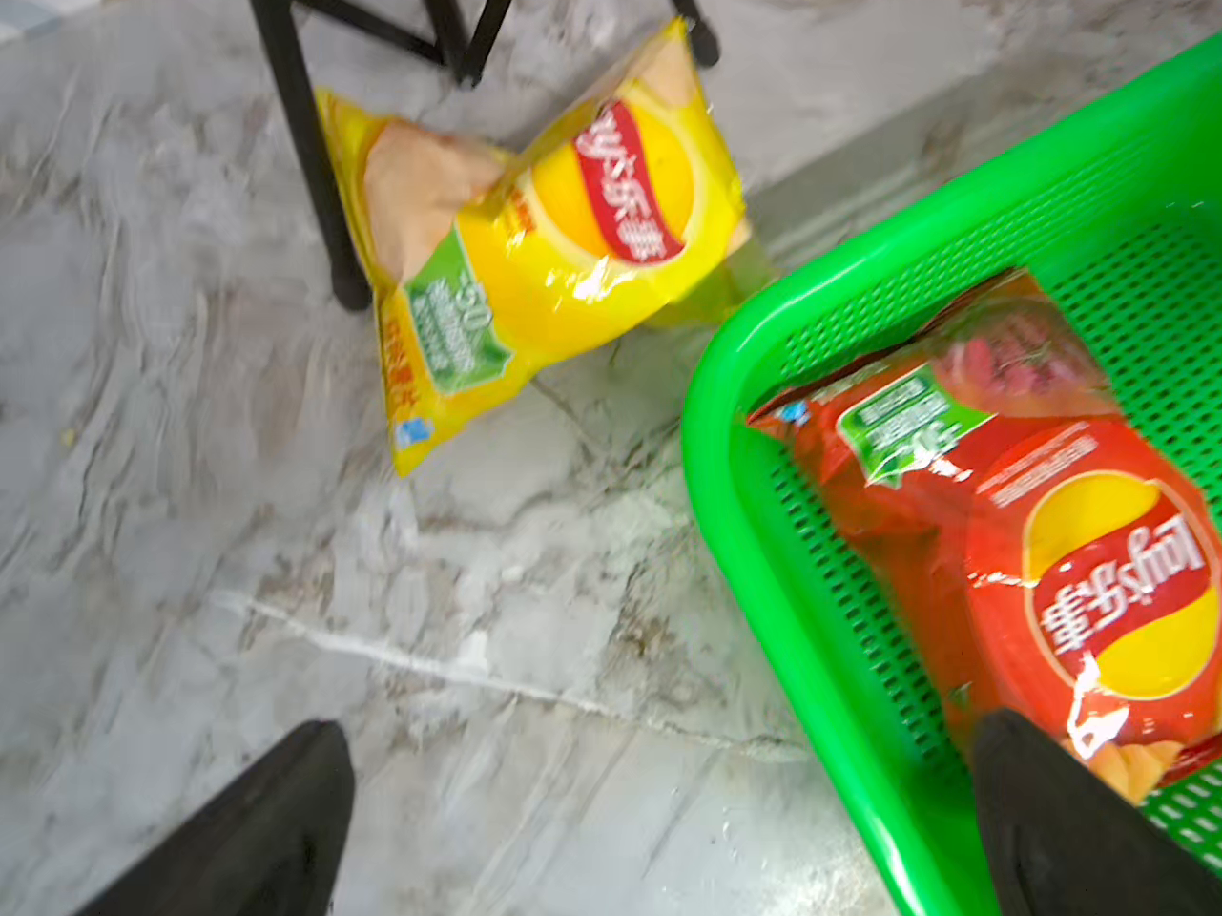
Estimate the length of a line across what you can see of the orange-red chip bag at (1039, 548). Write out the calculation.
Actual size ≈ 12.1 cm
Opposite edges: (911, 631), (1173, 464)
Apparent size = √((1173 - 911)² + (631 - 464)²) = 311 px
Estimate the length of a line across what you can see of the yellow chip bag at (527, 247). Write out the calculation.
Actual size ≈ 16.9 cm
Opposite edges: (370, 281), (743, 202)
Apparent size = √((743 - 370)² + (281 - 202)²) = 381 px
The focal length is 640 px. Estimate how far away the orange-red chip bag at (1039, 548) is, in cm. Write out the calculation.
Depth = focal length × actual size / apparent size = 640 × 12.1 / 311 = 24.9 cm
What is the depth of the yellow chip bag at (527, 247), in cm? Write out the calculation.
Depth = focal length × actual size / apparent size = 640 × 16.9 / 381 = 28.4 cm
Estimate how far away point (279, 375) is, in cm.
33.6
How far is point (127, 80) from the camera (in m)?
0.376
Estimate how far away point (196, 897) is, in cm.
6.5
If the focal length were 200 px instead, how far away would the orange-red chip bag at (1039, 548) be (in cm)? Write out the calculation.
Depth = focal length × actual size / apparent size = 200 × 12.1 / 311 = 7.8 cm
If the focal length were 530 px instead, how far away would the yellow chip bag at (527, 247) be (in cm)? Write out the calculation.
Depth = focal length × actual size / apparent size = 530 × 16.9 / 381 = 23.5 cm
